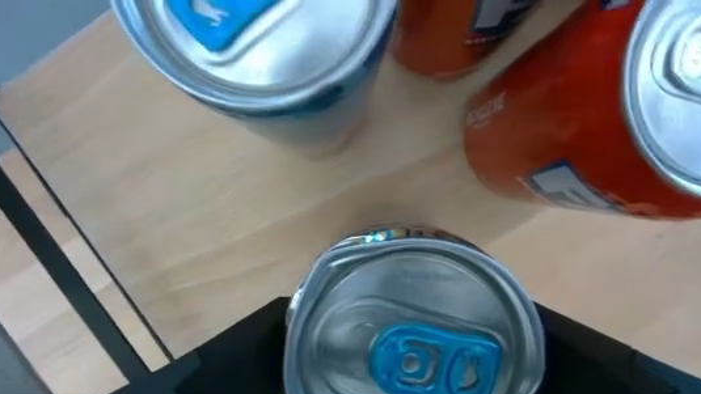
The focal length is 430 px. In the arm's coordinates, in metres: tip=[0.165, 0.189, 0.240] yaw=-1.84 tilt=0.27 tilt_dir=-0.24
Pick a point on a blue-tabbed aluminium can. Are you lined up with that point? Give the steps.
Blue-tabbed aluminium can: pixel (416, 354)
Going straight down, the gripper lands at: (394, 313)
Error right in the picture ≈ 0.002 m
Error up in the picture ≈ -0.001 m
Picture right, in the arm's axes = (cos(yaw), sin(yaw)) = (cos(-1.84), sin(-1.84)) = (-0.266, -0.964)
Picture up, in the arm's axes = (-sin(yaw), cos(yaw)) = (0.964, -0.266)
Move = error right * picture right + error up * picture up = 0.002 * (-0.266, -0.964) + (-0.001) * (0.964, -0.266) = (-0.001, -0.002) m
Target = tip + move = (0.165, 0.189) + (-0.001, -0.002) = (0.164, 0.187) m
Length of the move = sqrt((-0.001)^2 + (-0.002)^2) = 0.002 m
Lined up (within 0.02 m)? 0.002 < 0.02, so yes
